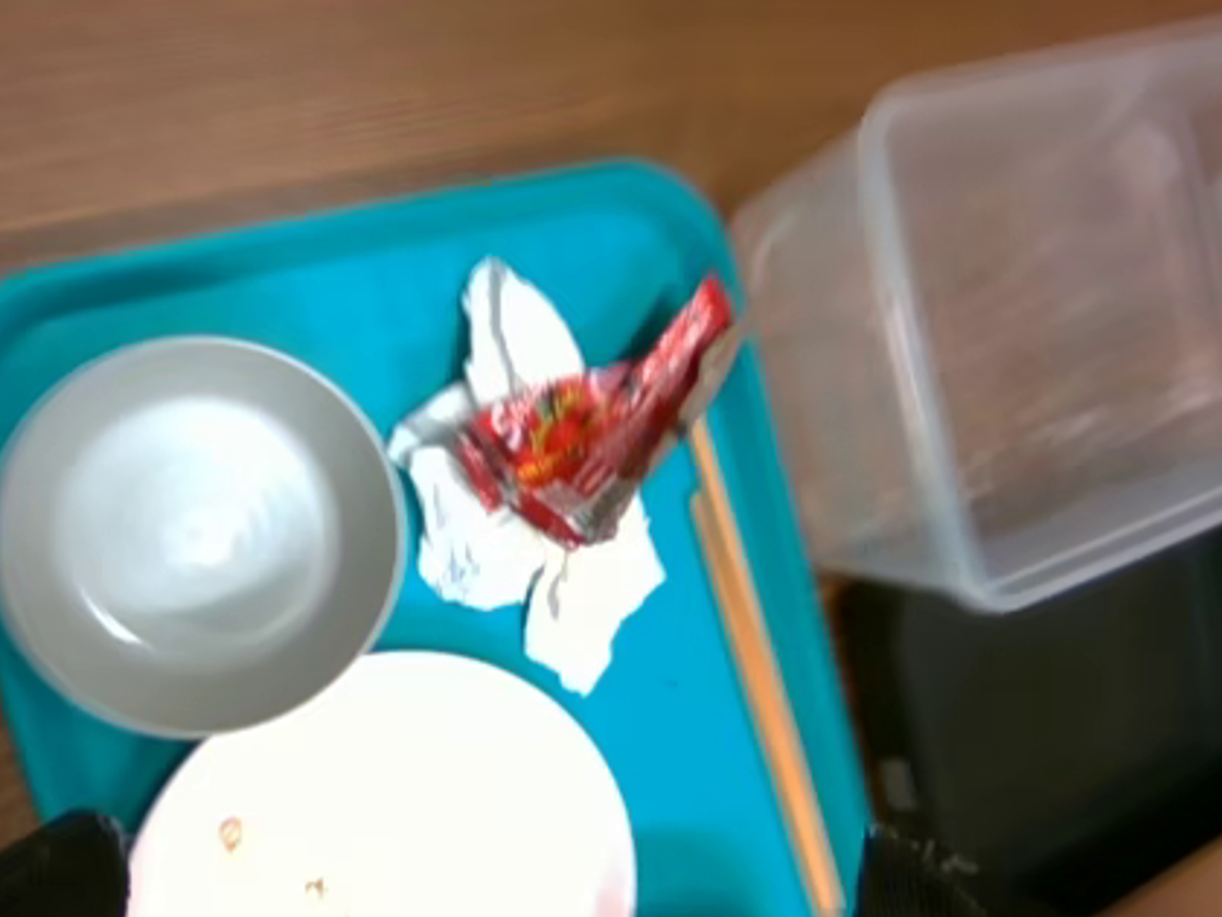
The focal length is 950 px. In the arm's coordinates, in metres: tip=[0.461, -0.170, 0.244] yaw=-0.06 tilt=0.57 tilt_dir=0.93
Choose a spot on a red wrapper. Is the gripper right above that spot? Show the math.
Red wrapper: at (560, 449)
Where the gripper would land: (262, 637)
Gap right in the image ≈ 0.102 m
Gap up in the image ≈ 0.065 m
Image right, in the arm's axes = (cos(yaw), sin(yaw)) = (cos(-0.06), sin(-0.06)) = (0.998, -0.060)
Image up, in the arm's axes = (-sin(yaw), cos(yaw)) = (0.060, 0.998)
Move = gap right × image right + gap up × image up = 0.102 × (0.998, -0.060) + 0.065 × (0.060, 0.998) = (0.106, 0.059) m
New position = tip + move = (0.461, -0.170) + (0.106, 0.059) = (0.567, -0.111) m
Distance to move = √(0.106² + 0.059²) = 0.121 m
Lined up (within 0.02 m)? 0.121 ≥ 0.02, so no
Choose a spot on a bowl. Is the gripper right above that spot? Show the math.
Bowl: at (196, 519)
Where the gripper would land: (262, 637)
Gap right in the image ≈ -0.020 m
Gap up in the image ≈ 0.038 m
Image right, in the arm's axes = (cos(yaw), sin(yaw)) = (cos(-0.06), sin(-0.06)) = (0.998, -0.060)
Image up, in the arm's axes = (-sin(yaw), cos(yaw)) = (0.060, 0.998)
Move = gap right × image right + gap up × image up = -0.020 × (0.998, -0.060) + 0.038 × (0.060, 0.998) = (-0.018, 0.039) m
New position = tip + move = (0.461, -0.170) + (-0.018, 0.039) = (0.443, -0.131) m
Distance to move = √((-0.018)² + 0.039²) = 0.043 m
Lined up (within 0.02 m)? 0.043 ≥ 0.02, so no
